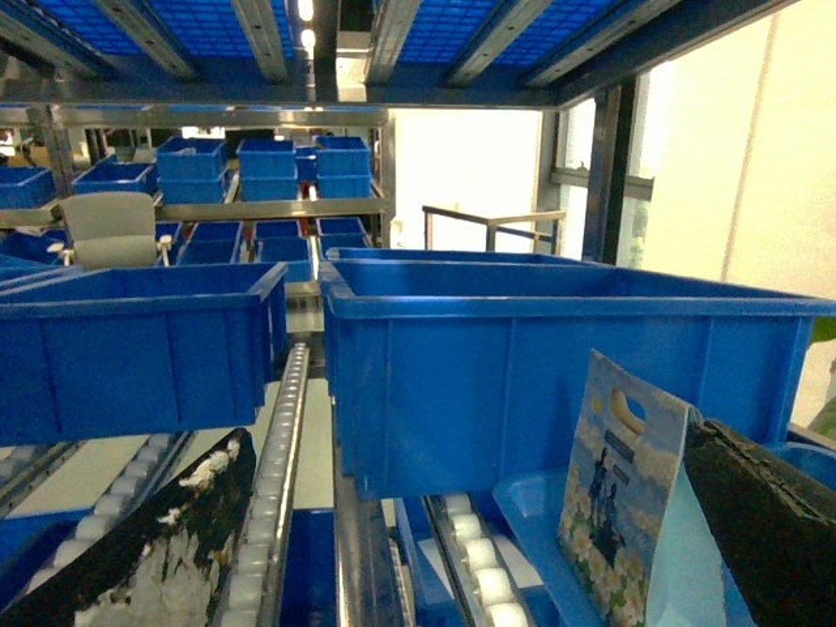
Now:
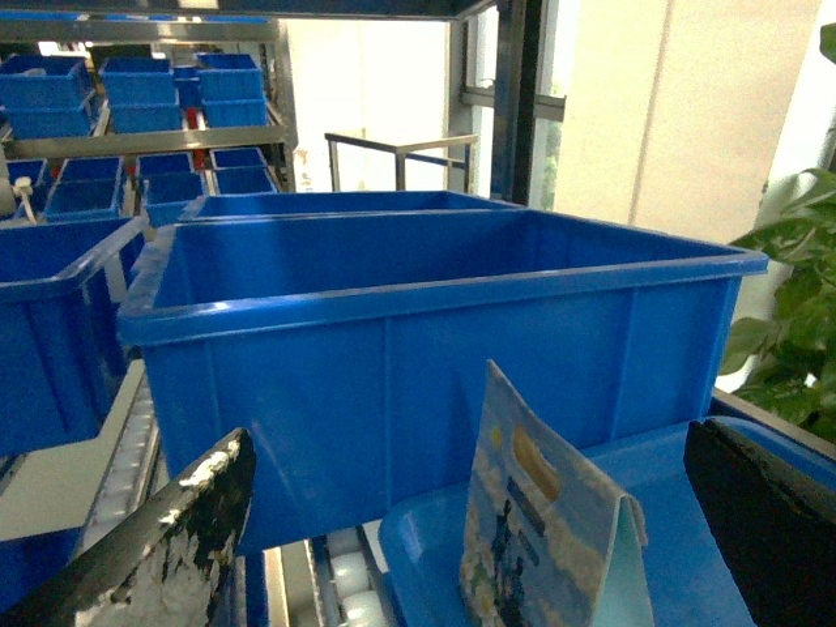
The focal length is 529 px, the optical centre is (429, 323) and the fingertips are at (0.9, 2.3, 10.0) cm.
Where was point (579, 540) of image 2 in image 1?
[659, 451]
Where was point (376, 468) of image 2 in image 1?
[494, 443]
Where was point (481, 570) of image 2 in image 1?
[579, 516]
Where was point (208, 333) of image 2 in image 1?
[393, 315]
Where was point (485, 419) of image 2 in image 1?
[587, 394]
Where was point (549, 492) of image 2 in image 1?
[637, 430]
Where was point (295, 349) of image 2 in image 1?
[447, 335]
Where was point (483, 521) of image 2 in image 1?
[583, 473]
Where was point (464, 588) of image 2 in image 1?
[563, 537]
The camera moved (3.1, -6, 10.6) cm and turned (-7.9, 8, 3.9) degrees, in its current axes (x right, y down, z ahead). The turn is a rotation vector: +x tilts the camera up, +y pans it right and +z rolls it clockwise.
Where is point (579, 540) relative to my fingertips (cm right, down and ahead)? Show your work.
Match in image 1: (659, 451)
Lens distortion: small
Without the rotation = (659, 451) rotated by (7.9, -8, -3.9) degrees = (577, 359)
Disparity in y = 359 - 540 = -181 px
Pixels from centre = 359 - 323 = 36 px
Depth = (focal length · move down - pixels from centre · move ahead) / disparity = (529 · (-6) - 36 · 10.6) / (-181) = (-3174 - 381.6) / (-181) = -3555.6 / (-181) = 19.6 cm
Right of the camera = (x - centre x) · depth / focal length = (579 - 429) · 19.6 / 529 = 5.6 cm
Down from the camera = (y - centre y) · depth / focal length = (540 - 323) · 19.6 / 529 = 8.0 cm
Offset = (right, down, depth) - fingertips = (5.6, 8.0, 19.6) - (0.9, 2.3, 10.0) = (4.7, 5.7, 9.6) cm
Between the fingers? no
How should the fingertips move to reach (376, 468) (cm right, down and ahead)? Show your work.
Match in image 1: (494, 443)
Lens distortion: small
Without the rotation = (494, 443) rotated by (7.9, -8, -3.9) degrees = (425, 365)
Disparity in y = 365 - 468 = -103 px
Pixels from centre = 365 - 323 = 42 px
Depth = (focal length · move down - pixels from centre · move ahead) / disparity = (529 · (-6) - 42 · 10.6) / (-103) = (-3174 - 445.2) / (-103) = -3619.2 / (-103) = 35.1 cm
Right of the camera = (x - centre x) · depth / focal length = (376 - 429) · 35.1 / 529 = -3.5 cm
Down from the camera = (y - centre y) · depth / focal length = (468 - 323) · 35.1 / 529 = 9.6 cm
Offset = (right, down, depth) - fingertips = (-3.5, 9.6, 35.1) - (0.9, 2.3, 10.0) = (-4.4, 7.3, 25.1) cm
Between the fingers? no
